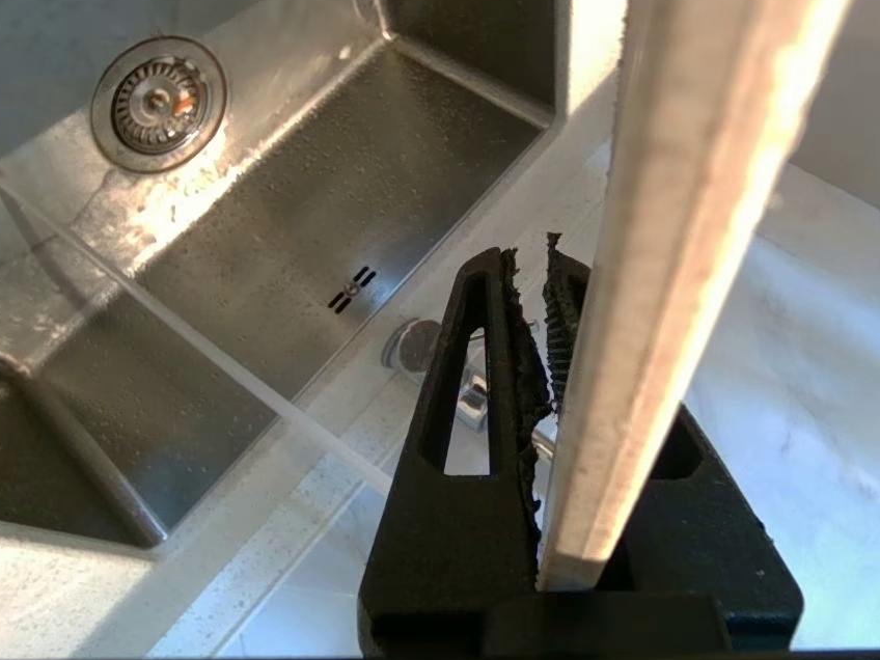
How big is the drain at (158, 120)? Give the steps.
Physical span ≈ 10.9 cm
Opposite edges: (158, 37), (158, 170)
Apparent span = 170 - 37 = 133 px
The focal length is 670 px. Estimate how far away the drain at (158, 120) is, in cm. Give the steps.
Depth = focal length · physical span / apparent span = 670 · 10.9 / 133 = 54.9 cm
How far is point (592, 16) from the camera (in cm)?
55.8
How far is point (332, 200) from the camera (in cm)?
61.8
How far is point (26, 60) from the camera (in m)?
0.432
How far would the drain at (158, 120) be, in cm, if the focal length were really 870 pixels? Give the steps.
Depth = focal length · physical span / apparent span = 870 · 10.9 / 133 = 71.3 cm
